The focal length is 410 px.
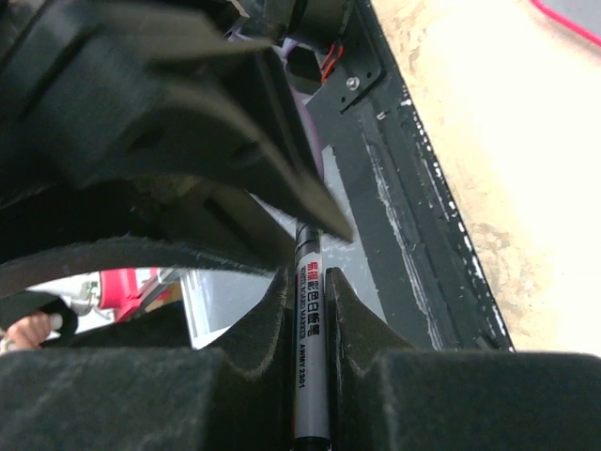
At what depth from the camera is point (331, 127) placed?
0.46 meters

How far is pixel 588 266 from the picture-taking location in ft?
0.88

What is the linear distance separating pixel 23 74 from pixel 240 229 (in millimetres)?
94

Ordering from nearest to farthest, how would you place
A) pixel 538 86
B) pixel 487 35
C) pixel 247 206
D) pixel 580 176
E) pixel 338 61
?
pixel 247 206 → pixel 580 176 → pixel 538 86 → pixel 487 35 → pixel 338 61

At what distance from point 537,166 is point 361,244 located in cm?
18.5

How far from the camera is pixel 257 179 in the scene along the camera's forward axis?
0.363ft

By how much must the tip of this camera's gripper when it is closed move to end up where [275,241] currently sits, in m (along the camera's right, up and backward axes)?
(-0.014, 0.022, -0.023)

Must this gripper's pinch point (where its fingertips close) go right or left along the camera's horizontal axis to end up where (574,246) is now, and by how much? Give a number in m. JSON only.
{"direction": "right", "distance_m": 0.187}

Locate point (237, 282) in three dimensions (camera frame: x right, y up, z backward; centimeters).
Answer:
(-9.7, -8.7, -62.9)

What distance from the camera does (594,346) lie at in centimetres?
26.5

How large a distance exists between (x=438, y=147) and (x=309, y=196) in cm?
26.7

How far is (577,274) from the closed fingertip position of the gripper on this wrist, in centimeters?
22.7

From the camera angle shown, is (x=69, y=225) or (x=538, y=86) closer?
(x=69, y=225)

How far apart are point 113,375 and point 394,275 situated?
376mm

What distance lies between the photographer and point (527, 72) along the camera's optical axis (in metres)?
0.30

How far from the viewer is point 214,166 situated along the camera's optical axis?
99 mm

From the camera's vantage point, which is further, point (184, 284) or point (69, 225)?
point (184, 284)

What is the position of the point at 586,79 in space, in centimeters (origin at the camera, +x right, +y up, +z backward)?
(19.5, 10.0, -26.9)

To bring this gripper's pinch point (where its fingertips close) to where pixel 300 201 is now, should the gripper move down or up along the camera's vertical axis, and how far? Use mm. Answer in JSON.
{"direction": "up", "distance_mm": 35}

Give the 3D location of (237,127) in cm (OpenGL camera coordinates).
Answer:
(-1.4, 2.2, -9.3)

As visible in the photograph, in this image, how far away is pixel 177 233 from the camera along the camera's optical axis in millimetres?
127

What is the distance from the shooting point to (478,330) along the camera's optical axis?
32.8cm

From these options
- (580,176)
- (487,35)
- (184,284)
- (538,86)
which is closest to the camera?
(580,176)

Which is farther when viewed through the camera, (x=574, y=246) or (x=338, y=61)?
(x=338, y=61)

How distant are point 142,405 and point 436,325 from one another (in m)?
0.36

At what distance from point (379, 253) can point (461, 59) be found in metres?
0.19

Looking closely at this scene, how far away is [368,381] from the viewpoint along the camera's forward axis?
0.121ft
